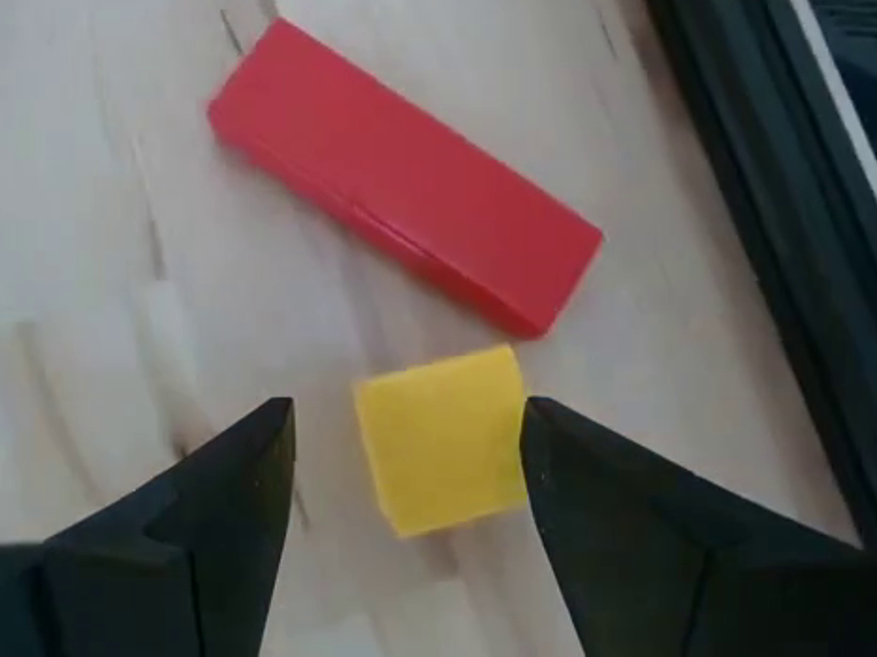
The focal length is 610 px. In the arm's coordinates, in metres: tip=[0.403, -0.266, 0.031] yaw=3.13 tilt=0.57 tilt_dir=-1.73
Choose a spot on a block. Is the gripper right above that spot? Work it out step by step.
Block: pixel (441, 411)
Where the gripper would land: (412, 425)
Error right in the picture ~ 0.005 m
Error up in the picture ~ 0.003 m
Picture right, in the arm's axes = (cos(yaw), sin(yaw)) = (cos(3.13), sin(3.13)) = (-1.000, 0.012)
Picture up, in the arm's axes = (-sin(yaw), cos(yaw)) = (-0.012, -1.000)
Move = error right * picture right + error up * picture up = 0.005 * (-1.000, 0.012) + 0.003 * (-0.012, -1.000) = (-0.005, -0.003) m
Goal = tip + move = (0.403, -0.266) + (-0.005, -0.003) = (0.398, -0.269) m
Length of the move = sqrt((-0.005)**2 + (-0.003)**2) = 0.006 m
Lined up (within 0.02 m)? 0.006 < 0.02, so yes
